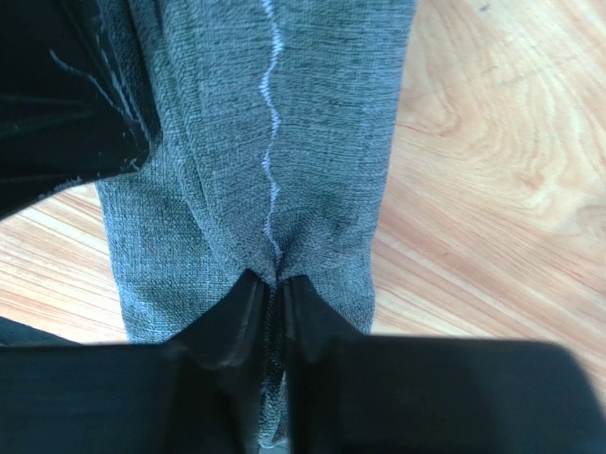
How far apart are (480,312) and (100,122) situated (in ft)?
0.63

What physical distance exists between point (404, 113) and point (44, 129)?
0.369ft

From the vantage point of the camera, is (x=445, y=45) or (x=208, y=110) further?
(x=445, y=45)

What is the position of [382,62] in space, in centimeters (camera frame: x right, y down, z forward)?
(2.3, -4.8, 12.0)

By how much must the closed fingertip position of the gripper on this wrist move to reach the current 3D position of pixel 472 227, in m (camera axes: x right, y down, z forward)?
(0.084, -0.017, 0.031)

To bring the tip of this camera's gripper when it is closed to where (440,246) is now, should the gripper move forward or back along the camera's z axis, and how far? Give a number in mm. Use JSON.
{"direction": "forward", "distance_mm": 33}

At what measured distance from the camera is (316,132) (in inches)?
5.05

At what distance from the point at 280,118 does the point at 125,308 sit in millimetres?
95

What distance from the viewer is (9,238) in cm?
14.2

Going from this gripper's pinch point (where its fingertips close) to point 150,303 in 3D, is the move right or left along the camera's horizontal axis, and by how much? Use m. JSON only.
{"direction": "left", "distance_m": 0.046}

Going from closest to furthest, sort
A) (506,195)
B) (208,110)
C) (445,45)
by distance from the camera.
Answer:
(208,110)
(445,45)
(506,195)

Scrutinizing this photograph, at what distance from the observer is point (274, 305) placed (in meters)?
0.13

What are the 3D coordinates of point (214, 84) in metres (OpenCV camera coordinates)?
(-0.025, -0.041, 0.114)

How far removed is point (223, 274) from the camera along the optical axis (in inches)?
5.86

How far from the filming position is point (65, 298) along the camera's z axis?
16.1 centimetres

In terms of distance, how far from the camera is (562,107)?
0.16 meters

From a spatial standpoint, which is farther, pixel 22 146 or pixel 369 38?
pixel 369 38

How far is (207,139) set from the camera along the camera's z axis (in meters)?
0.12

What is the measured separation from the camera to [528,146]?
16.3 cm

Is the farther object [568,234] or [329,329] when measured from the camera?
[568,234]

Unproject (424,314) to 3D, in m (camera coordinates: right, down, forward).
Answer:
(0.059, 0.043, 0.204)

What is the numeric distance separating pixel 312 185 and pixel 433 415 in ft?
0.36

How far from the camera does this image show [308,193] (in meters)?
0.14

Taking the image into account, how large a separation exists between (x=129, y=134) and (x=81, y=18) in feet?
0.12

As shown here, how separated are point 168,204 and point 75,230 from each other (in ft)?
0.13

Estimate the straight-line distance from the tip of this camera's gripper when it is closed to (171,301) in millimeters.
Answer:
40

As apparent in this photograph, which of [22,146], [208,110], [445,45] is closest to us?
[22,146]
